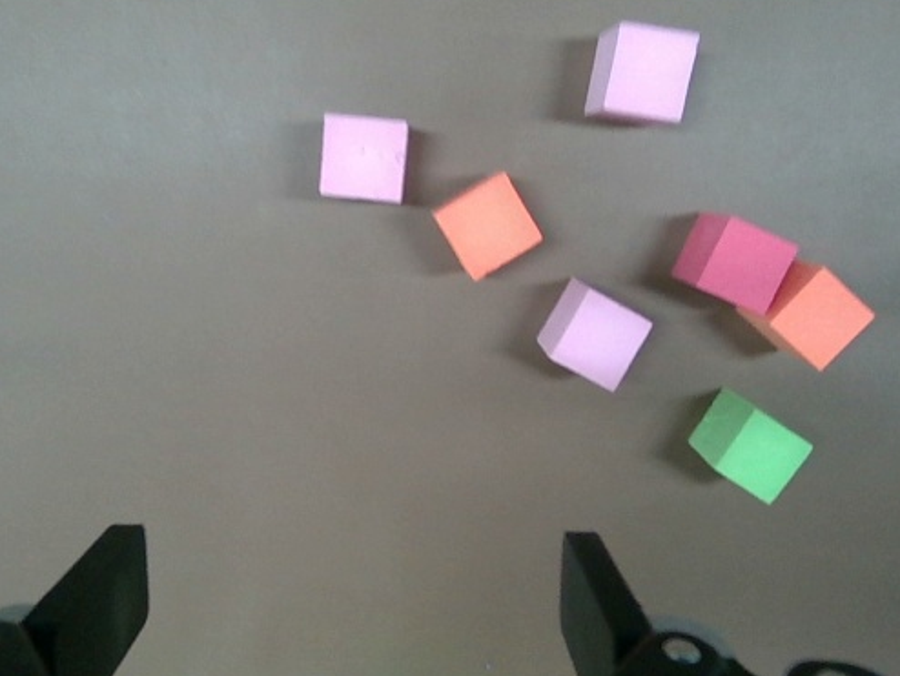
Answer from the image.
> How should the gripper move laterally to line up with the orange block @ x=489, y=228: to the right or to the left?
right
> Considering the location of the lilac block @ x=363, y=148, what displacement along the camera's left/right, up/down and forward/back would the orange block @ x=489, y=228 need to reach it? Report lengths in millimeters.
95 millimetres left; 59 millimetres up; 12 millimetres back
